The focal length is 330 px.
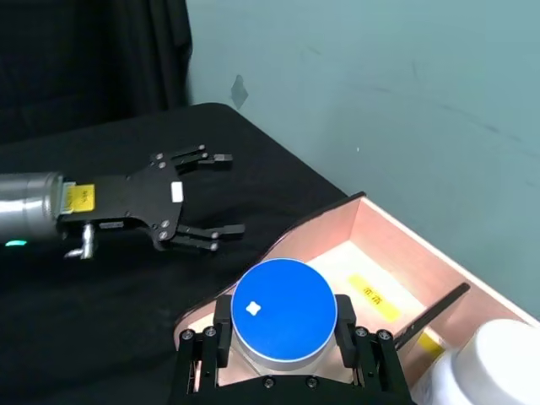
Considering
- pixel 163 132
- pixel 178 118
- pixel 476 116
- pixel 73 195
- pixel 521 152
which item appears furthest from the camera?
pixel 178 118

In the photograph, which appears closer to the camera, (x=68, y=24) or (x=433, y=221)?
(x=433, y=221)

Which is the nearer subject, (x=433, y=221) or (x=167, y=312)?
(x=167, y=312)

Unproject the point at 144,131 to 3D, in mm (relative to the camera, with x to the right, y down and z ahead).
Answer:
(-243, -141, 652)

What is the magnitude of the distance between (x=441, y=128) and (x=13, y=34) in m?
0.805

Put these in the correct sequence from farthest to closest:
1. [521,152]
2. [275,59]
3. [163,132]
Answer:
[163,132]
[275,59]
[521,152]

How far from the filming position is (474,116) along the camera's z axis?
1.095 feet

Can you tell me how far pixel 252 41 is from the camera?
1.989 feet

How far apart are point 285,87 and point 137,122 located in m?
0.320

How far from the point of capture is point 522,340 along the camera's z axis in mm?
137

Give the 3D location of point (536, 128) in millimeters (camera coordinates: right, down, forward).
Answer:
(240, -66, 295)

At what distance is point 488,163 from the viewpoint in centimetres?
33.8

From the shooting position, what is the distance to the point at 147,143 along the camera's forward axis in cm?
61.5

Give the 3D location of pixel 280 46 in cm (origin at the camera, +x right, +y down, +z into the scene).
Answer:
(2.1, -25.7, 54.6)

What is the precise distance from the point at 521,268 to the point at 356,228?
193 mm

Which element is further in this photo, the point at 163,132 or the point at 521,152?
the point at 163,132

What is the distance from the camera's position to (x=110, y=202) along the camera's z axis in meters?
0.273

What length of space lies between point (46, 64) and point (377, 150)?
726mm

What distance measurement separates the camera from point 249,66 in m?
0.645

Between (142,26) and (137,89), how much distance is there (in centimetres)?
15.6

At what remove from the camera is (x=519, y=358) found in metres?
0.132

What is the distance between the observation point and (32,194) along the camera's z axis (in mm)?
253

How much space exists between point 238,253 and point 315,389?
32.2 centimetres
